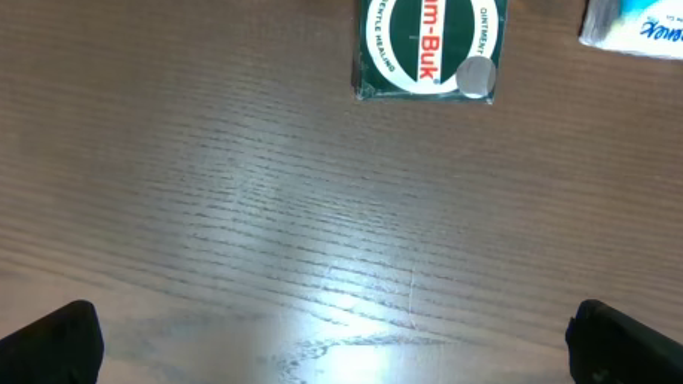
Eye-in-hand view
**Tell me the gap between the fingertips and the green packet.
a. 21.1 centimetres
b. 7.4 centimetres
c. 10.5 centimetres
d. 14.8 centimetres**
d.

